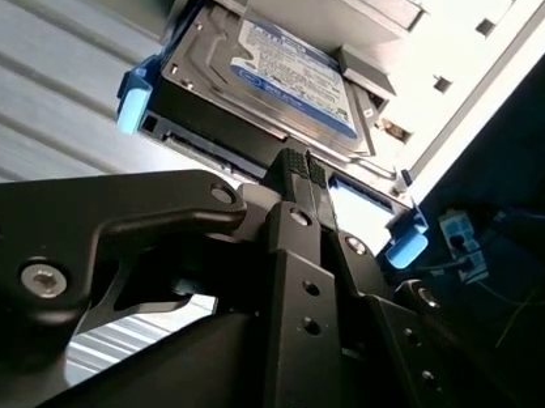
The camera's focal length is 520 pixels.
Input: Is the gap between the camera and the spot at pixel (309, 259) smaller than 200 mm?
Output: yep
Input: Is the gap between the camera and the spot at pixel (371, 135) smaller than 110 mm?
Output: nope
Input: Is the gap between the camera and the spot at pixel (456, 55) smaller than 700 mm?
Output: yep
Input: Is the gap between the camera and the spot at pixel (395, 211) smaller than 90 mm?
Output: nope
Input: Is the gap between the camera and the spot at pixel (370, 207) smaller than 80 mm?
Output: nope
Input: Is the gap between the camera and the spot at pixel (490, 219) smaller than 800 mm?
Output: nope
